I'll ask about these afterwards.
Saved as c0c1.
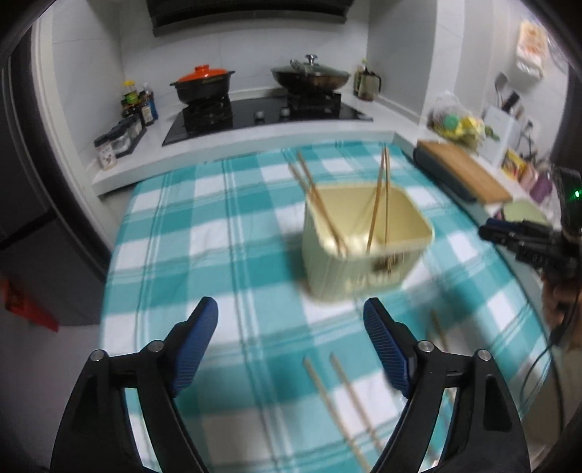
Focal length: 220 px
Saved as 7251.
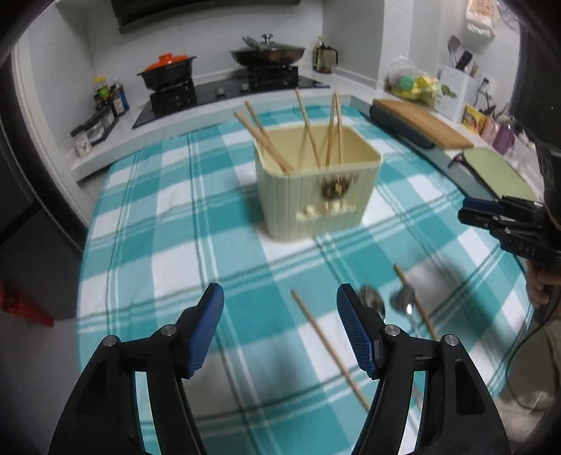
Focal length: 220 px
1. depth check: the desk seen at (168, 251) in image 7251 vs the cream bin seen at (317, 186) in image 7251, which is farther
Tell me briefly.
It's the desk.
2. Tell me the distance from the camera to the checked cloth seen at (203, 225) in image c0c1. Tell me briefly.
About 431 mm.
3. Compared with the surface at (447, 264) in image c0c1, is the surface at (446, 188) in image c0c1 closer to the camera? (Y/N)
N
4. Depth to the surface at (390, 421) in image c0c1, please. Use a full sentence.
The camera is 202 mm from the surface at (390, 421) in image c0c1.
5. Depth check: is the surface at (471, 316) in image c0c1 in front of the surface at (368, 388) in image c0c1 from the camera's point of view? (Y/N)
N
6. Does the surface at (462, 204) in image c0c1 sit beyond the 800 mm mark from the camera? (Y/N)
N
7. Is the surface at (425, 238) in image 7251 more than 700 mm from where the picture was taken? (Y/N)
N
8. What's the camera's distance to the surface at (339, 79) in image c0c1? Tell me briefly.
666 mm, roughly.
